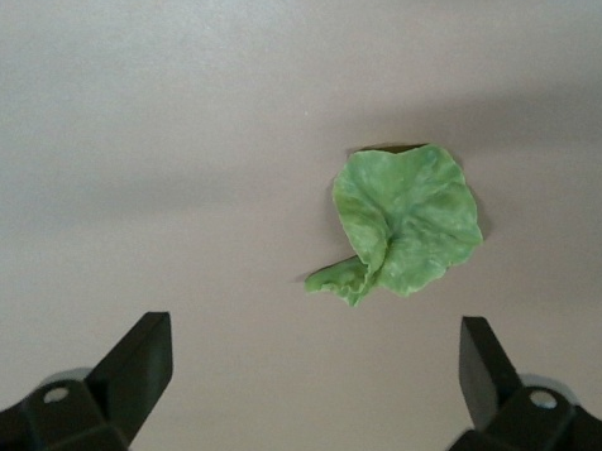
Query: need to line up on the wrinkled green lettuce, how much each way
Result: right 49 millimeters, up 14 millimeters
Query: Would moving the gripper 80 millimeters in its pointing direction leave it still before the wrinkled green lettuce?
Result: yes
